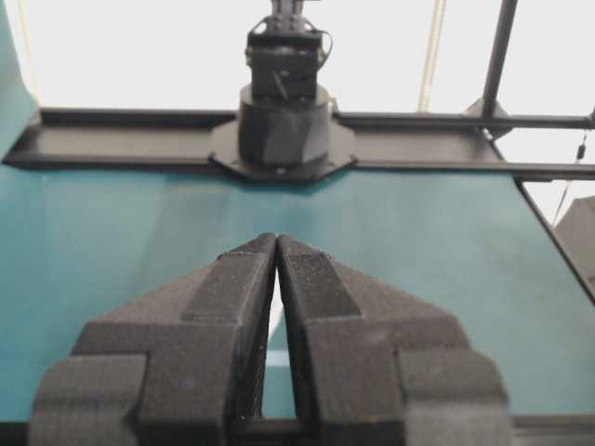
point (55,41) ↔ point (151,72) distance (m) = 0.173
foreground pick, point (30,239) vs point (487,166) = point (30,239)
range to point (55,41) (m) = 1.041
camera depth of point (402,21) (m) = 1.028
